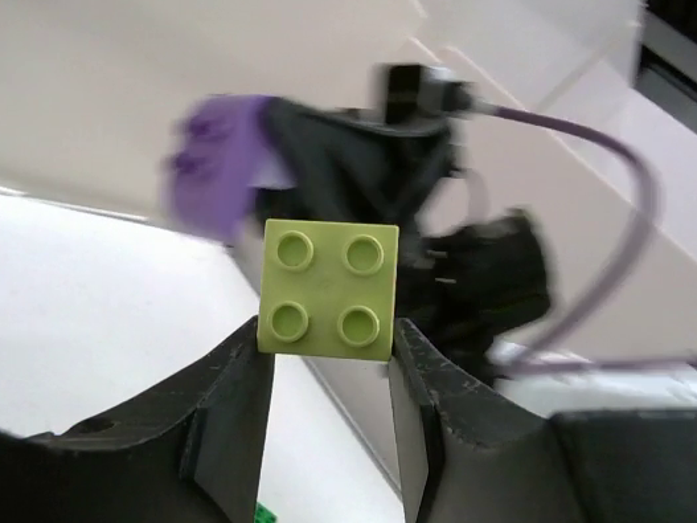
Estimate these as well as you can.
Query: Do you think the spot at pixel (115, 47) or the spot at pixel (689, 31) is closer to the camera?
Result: the spot at pixel (115, 47)
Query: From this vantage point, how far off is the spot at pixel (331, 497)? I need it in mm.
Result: roughly 659 millimeters
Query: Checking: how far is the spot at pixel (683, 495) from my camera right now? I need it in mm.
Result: roughly 30 millimeters
